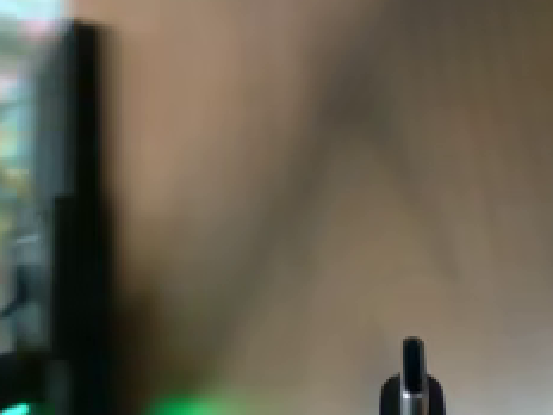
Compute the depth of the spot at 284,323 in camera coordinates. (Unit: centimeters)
It's roughly 23 cm from the lens.
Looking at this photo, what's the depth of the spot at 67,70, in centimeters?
40 cm or so.
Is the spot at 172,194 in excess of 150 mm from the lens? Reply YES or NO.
YES.
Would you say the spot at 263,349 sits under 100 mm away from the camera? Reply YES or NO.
NO.
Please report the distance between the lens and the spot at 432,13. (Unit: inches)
Estimated at 8 in.
